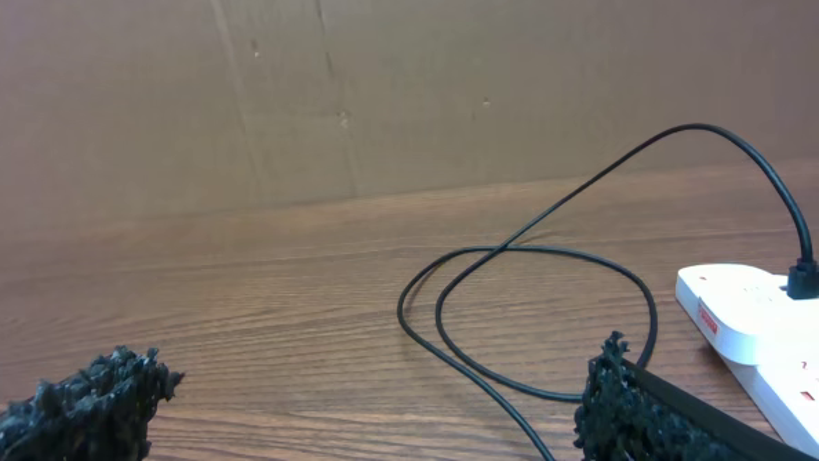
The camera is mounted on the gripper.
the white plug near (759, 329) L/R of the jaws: Right.
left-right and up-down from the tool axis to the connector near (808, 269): Right by 24 cm, down by 6 cm.
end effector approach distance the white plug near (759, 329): 13 cm.
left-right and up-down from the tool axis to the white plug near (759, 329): Right by 22 cm, down by 9 cm.
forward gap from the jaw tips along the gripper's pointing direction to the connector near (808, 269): 14 cm.
